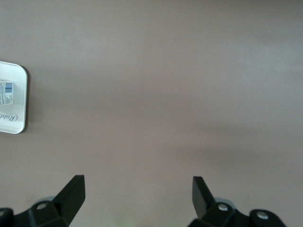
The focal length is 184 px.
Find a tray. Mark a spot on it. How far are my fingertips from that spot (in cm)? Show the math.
Where the fingertips would meet: at (140, 180), depth: about 16.4 cm
Tray: at (13, 124), depth: about 58.0 cm
Ahead = object depth - fingertip depth = 58.0 - 16.4 = 41.6 cm
Right of the fingertips: about -43.4 cm
Down from the fingertips: about -2.7 cm
Distance = sqrt(ahead^2 + right^2 + down^2) = sqrt(41.6^2 + (-43.4)^2 + (-2.7)^2) = 60.2 cm
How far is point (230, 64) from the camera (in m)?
0.544
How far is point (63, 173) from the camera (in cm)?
62.0
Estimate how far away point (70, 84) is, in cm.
56.0
